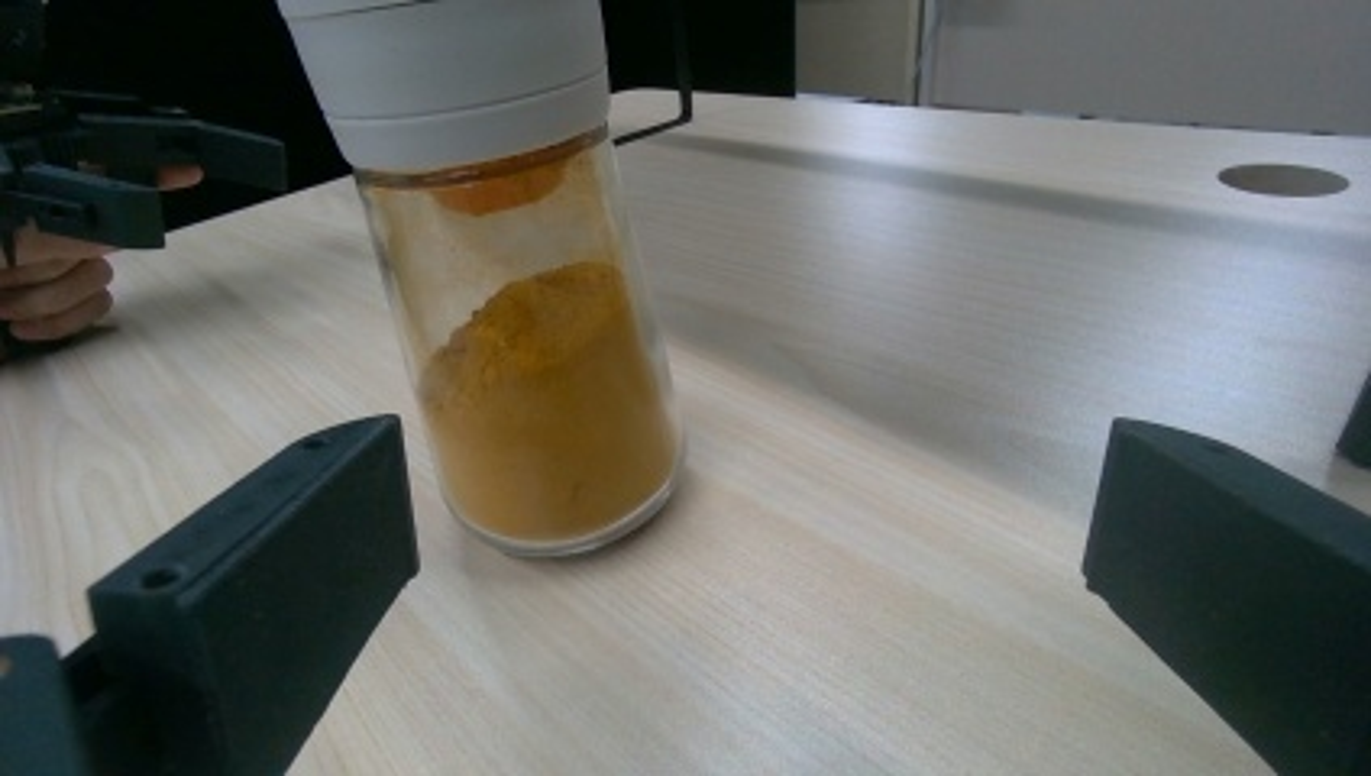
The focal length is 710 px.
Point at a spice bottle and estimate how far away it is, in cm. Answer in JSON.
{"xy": [460, 82], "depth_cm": 13.3}
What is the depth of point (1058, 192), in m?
0.39
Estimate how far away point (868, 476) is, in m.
0.22
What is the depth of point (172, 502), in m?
0.24
